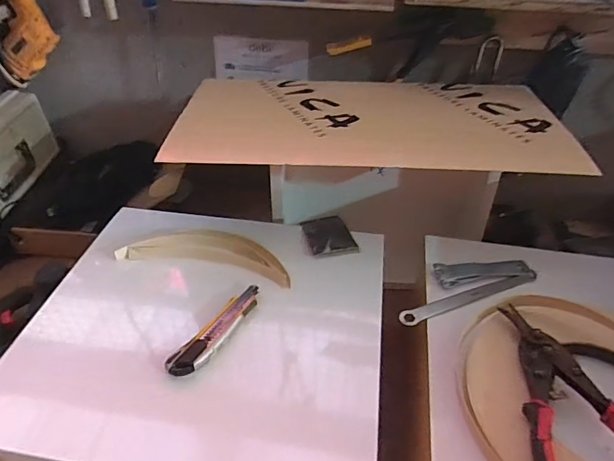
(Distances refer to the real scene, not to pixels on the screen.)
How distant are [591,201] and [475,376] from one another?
0.820 metres

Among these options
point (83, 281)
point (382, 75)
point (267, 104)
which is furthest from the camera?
point (382, 75)

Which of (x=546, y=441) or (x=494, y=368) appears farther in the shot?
(x=494, y=368)

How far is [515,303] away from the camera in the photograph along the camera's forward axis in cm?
59.6

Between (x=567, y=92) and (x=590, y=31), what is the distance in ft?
0.390

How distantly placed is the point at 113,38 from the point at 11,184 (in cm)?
40.7

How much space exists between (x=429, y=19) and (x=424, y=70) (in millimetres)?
146

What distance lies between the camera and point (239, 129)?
27.66 inches

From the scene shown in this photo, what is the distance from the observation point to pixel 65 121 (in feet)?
3.938

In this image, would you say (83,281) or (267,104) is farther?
(267,104)

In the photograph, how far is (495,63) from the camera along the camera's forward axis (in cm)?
92.9

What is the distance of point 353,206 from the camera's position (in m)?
0.942

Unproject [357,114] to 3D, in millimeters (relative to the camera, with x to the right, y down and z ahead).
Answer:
(82, -192, 747)

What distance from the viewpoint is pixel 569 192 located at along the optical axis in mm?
1152

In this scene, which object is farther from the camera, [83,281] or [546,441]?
[83,281]

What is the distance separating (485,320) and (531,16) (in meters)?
0.663

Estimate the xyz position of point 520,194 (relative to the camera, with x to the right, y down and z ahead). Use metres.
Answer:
(0.499, -0.087, 1.074)

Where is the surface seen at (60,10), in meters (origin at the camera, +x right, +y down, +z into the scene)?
(-0.568, -0.508, 1.015)

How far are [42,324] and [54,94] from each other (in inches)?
31.66

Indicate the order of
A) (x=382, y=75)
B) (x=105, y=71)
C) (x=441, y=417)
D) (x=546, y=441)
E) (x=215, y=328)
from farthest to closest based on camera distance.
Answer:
(x=105, y=71)
(x=382, y=75)
(x=215, y=328)
(x=441, y=417)
(x=546, y=441)

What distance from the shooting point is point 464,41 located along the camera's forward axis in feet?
3.030

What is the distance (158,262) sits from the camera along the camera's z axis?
68.3cm

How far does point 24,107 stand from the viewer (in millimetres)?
1027
